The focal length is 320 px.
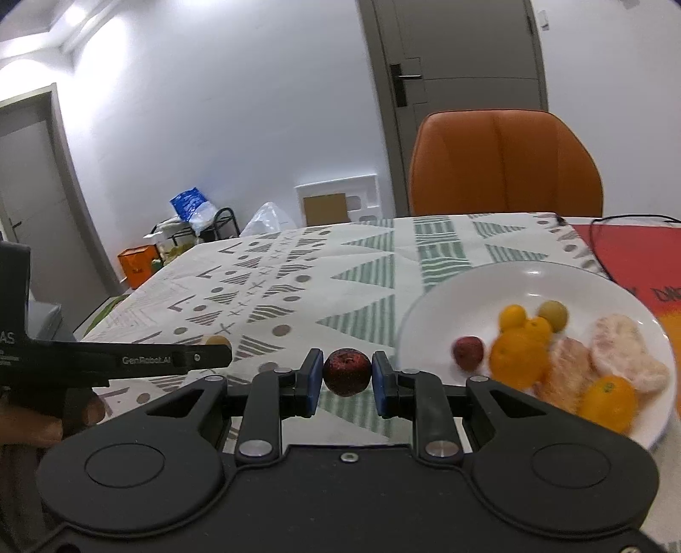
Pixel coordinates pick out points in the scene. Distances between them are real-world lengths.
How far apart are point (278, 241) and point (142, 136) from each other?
6.614 feet

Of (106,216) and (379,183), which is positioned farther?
(106,216)

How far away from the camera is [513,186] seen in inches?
25.62

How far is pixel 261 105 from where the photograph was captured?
1.512m

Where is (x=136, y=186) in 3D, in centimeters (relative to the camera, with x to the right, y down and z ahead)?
(-159.3, -70.7, 191.3)

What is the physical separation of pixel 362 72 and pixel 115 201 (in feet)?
6.968

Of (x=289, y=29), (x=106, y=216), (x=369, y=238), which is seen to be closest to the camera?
(x=369, y=238)

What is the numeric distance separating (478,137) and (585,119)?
0.787 meters

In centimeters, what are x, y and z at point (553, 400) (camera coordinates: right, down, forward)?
(12.5, 7.3, 15.6)

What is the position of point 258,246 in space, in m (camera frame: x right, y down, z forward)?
(-0.150, -0.057, 0.504)

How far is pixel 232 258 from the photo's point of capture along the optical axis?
1.587 feet

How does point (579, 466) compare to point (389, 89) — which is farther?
point (389, 89)

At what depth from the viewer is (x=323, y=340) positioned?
273mm

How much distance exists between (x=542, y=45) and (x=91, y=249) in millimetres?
3424

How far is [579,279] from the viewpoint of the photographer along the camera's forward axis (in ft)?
0.725

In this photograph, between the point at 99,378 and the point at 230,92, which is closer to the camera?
the point at 99,378

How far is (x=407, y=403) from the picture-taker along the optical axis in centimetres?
9.1

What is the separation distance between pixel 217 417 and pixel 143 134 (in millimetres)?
2374

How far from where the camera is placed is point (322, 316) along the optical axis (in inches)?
11.91

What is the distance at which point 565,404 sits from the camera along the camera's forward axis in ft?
0.493

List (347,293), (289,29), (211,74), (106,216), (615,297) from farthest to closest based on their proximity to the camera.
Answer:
1. (106,216)
2. (211,74)
3. (289,29)
4. (347,293)
5. (615,297)

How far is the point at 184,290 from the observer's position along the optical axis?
1.381ft

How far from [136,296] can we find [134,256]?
2.126 m
